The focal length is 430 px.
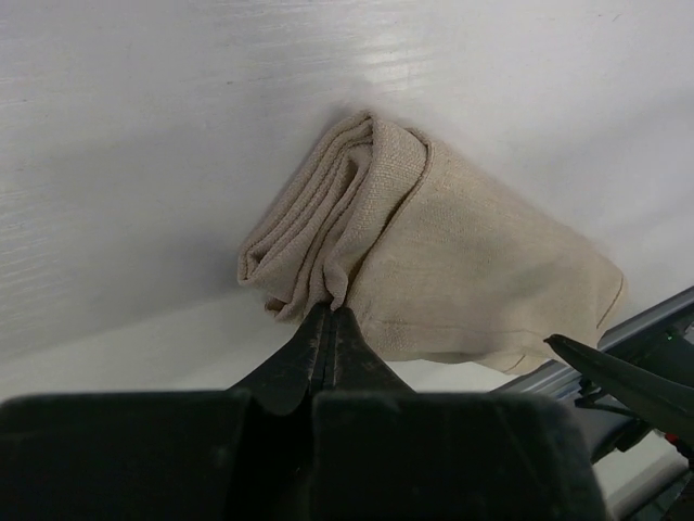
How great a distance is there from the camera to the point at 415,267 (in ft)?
0.546

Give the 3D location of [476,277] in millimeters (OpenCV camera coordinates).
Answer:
(58, 5, 196)

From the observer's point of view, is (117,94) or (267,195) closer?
(117,94)

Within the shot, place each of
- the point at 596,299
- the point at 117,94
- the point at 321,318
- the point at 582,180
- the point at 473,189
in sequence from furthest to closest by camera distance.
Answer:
the point at 596,299 > the point at 582,180 > the point at 473,189 > the point at 321,318 > the point at 117,94

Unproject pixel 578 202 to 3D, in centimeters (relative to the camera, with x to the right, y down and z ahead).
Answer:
(12.1, -3.4, 22.3)

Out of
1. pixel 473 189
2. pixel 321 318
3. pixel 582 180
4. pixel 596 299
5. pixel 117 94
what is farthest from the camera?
pixel 596 299

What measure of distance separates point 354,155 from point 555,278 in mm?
165

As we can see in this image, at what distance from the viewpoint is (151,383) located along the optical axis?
156mm

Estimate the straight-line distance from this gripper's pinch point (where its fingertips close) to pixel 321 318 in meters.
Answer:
0.022

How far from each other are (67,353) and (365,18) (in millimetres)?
132

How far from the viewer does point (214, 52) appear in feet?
0.326

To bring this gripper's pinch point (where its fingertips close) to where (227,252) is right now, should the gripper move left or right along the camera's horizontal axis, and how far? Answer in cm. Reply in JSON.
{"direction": "left", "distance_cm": 3.4}

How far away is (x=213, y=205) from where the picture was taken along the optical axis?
0.405 ft

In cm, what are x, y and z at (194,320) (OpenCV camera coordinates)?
(-5.4, 1.9, 14.7)

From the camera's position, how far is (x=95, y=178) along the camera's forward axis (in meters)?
0.104

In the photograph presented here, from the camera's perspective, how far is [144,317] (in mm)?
136

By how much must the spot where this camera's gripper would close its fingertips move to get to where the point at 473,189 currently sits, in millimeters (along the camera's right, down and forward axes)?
(52, -45, 10)

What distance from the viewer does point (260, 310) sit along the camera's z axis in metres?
0.160

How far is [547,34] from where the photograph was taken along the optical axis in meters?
0.143

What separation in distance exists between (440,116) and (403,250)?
4.8 cm

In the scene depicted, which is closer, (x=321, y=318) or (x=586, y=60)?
(x=321, y=318)

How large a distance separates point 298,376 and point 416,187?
0.257 ft

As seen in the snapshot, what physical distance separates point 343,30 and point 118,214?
76 millimetres

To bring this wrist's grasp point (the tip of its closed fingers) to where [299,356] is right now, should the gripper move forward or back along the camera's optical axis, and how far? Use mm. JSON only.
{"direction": "back", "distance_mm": 53}

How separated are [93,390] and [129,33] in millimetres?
115

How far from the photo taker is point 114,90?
94mm

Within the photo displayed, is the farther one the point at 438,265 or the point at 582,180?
the point at 582,180
